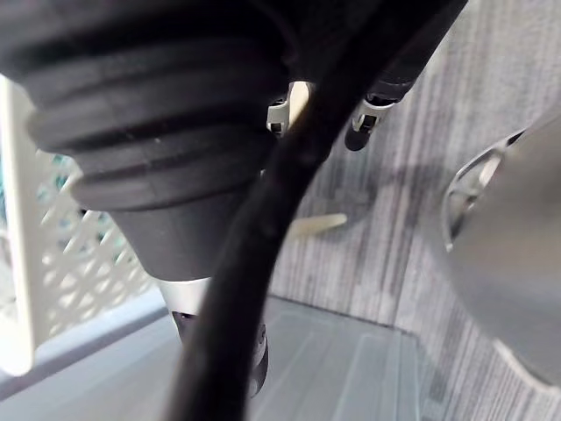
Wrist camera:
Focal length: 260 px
How far would I have to move to get from the surface at [57, 131] to the surface at [100, 374] in a straight line in millimeters? A rough figure will do. Spell it out. Four hundred seventy-eight millimetres.
quick q: the surface at [408, 334] under 910 millimetres from the cam? Yes.
From where this photo was taken, how far away is the surface at [100, 374] in millimeters? A rough figure will do. Spell it out. Three hundred ninety-five millimetres.
As seen in the photo, which lies farther from the camera: the surface at [136, 226] or the surface at [547, 401]? The surface at [547, 401].
What is the distance between the camera and the surface at [262, 243] in millimeters? A rough figure will do. Spell it out. Sixty-two millimetres.
